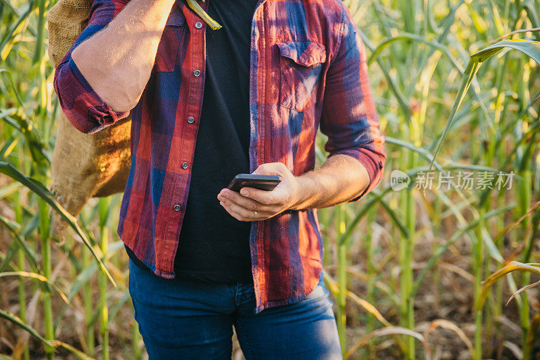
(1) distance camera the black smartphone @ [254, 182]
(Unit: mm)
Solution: 1359
